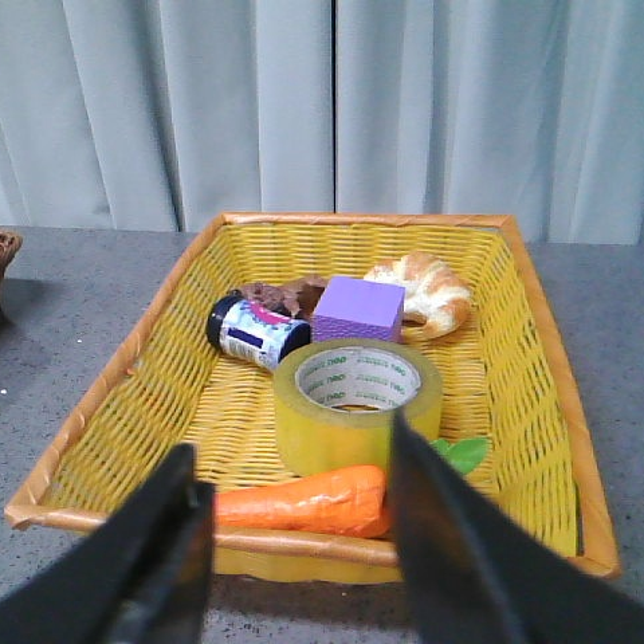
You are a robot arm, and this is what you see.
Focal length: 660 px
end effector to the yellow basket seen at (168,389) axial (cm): 33
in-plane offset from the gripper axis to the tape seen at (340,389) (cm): right: 4 / down: 16
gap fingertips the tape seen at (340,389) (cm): 37
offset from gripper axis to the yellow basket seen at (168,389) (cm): left: 9 / down: 15
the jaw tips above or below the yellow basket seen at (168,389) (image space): below
